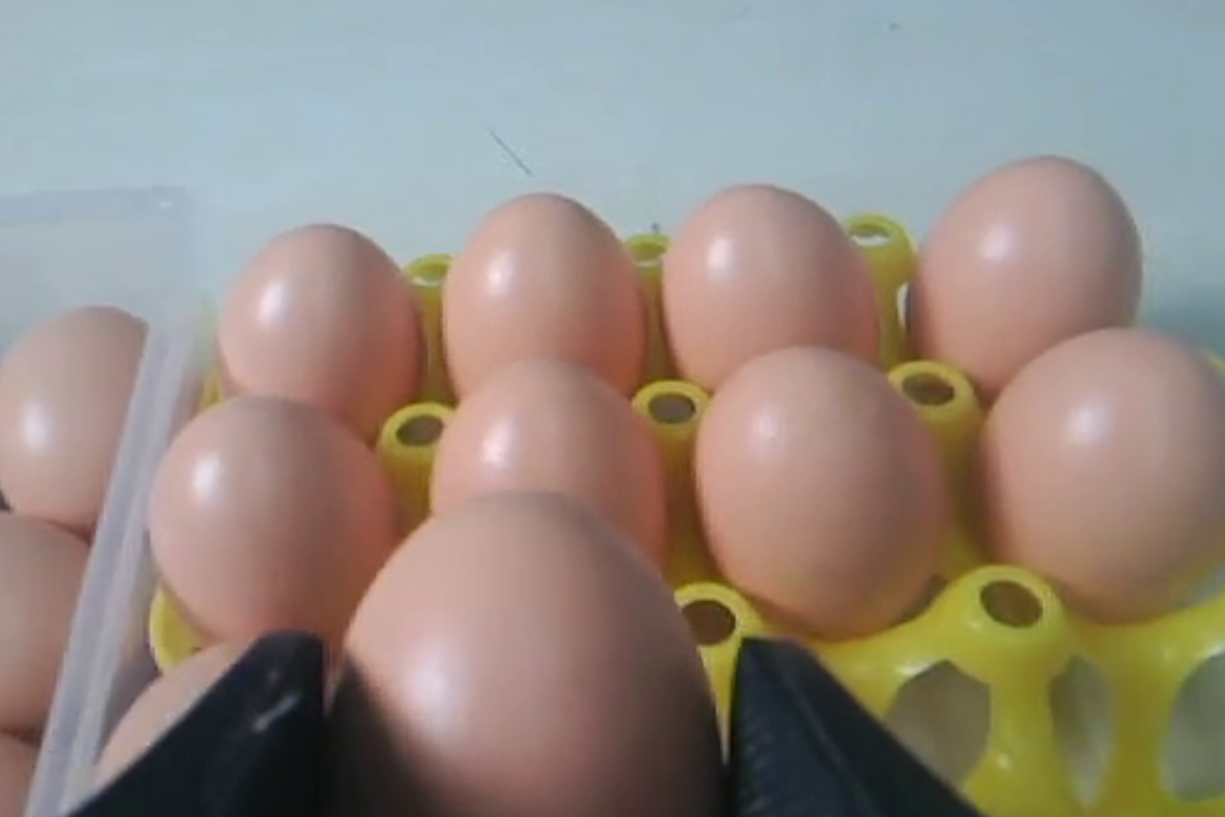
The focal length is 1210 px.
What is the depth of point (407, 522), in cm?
21.6
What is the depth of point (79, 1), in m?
0.428
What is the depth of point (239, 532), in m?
0.192
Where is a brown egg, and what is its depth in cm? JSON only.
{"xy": [569, 776], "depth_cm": 8.9}
